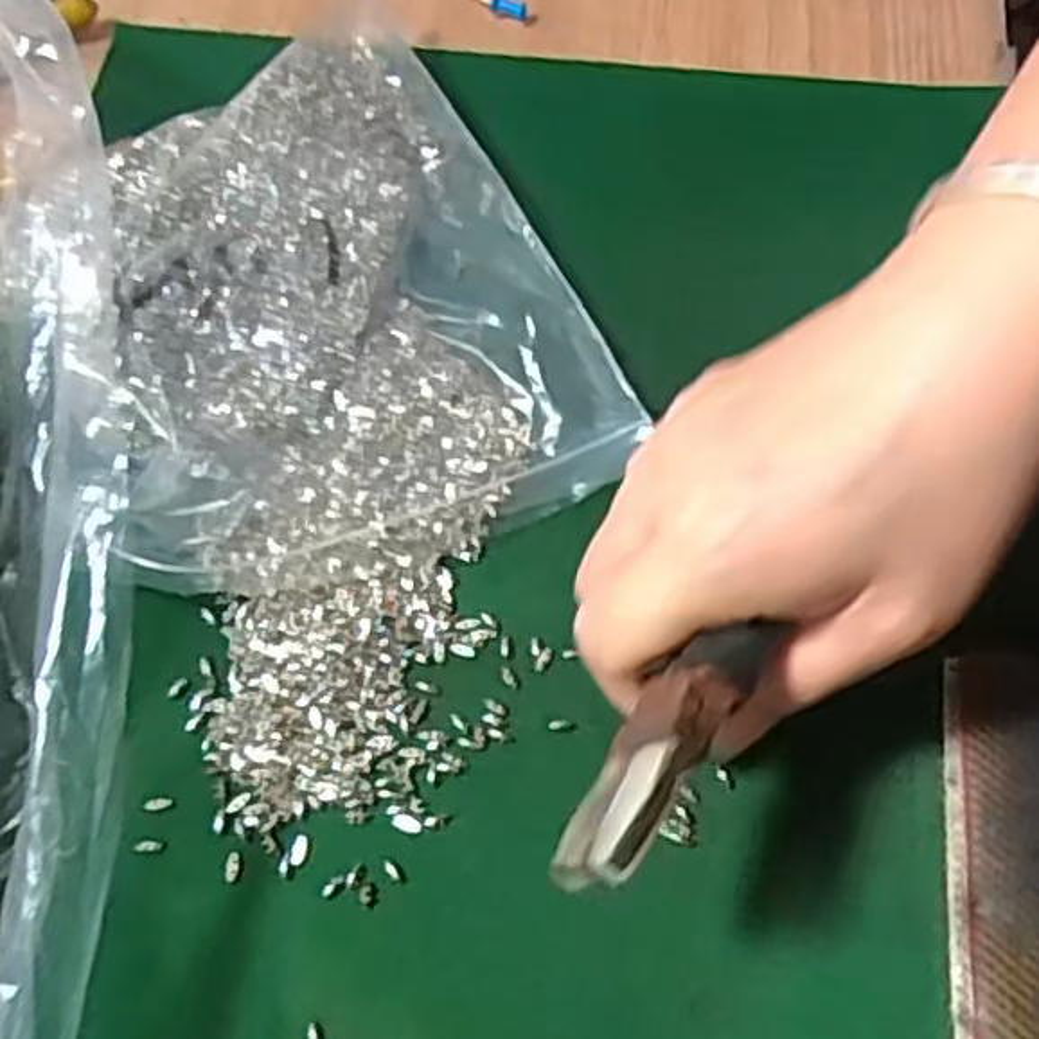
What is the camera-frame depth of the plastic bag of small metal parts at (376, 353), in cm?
32.0
